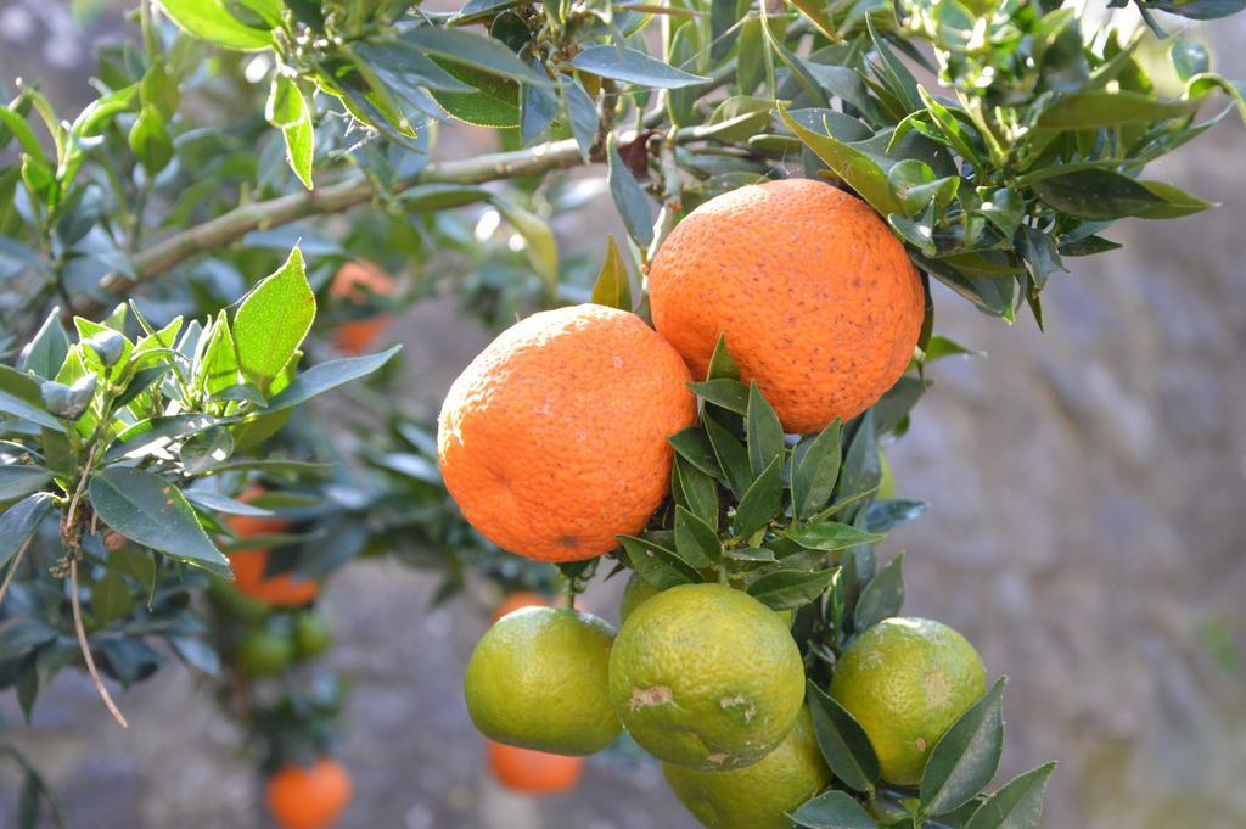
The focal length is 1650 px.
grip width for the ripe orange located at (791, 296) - 6 cm.
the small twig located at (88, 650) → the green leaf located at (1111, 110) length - 24 cm.
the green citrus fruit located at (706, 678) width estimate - 4 cm.
